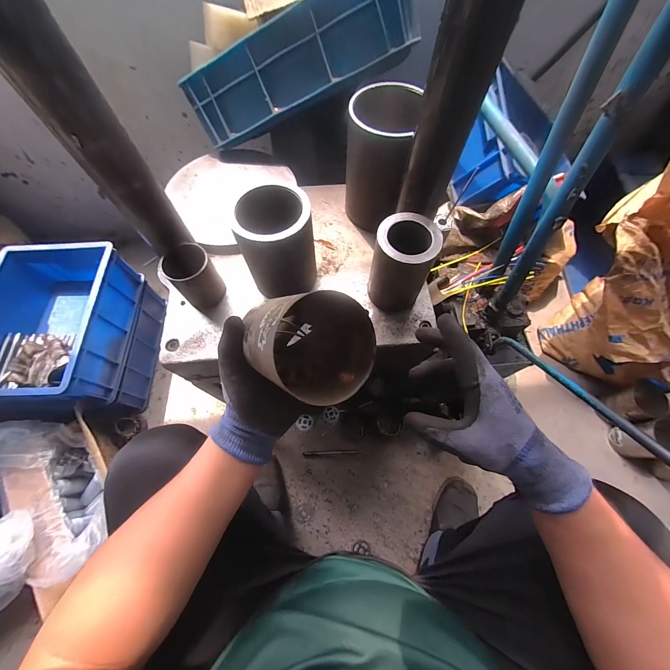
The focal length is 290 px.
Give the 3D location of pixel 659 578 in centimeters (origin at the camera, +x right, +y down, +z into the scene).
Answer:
(27.5, 20.6, 24.2)

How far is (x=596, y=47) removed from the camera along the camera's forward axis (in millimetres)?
307

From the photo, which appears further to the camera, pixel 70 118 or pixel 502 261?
pixel 502 261

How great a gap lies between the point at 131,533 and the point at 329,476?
565 millimetres

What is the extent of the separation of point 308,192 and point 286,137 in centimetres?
18.5

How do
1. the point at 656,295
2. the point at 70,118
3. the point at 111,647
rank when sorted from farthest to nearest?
the point at 656,295, the point at 70,118, the point at 111,647

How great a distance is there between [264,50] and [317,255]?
358 mm

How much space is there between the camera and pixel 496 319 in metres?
0.58

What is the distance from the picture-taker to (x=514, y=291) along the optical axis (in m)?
0.51

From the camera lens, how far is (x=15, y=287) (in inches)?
29.12

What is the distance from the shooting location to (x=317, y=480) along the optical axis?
0.78 m

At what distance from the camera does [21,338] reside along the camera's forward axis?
739mm

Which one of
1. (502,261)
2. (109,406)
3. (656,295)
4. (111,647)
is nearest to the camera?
(111,647)

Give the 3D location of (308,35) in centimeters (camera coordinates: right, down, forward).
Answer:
(-4.5, -49.9, 47.6)

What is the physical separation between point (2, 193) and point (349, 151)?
1.16 metres

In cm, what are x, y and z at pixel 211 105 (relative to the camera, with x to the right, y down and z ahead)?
(-23.8, -44.2, 54.9)

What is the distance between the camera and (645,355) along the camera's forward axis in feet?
2.26

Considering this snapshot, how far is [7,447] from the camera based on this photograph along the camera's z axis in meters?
0.67

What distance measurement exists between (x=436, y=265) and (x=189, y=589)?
684 mm

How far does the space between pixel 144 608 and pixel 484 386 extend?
0.38 meters

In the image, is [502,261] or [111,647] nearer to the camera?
[111,647]

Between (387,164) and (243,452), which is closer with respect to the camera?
(243,452)

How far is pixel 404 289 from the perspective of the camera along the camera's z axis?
1.516ft
